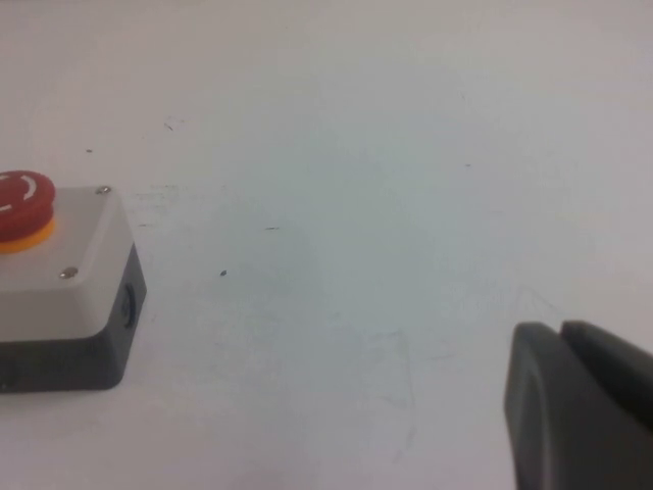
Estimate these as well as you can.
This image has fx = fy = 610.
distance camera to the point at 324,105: 0.50m
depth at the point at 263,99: 0.51m
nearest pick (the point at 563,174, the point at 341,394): the point at 341,394
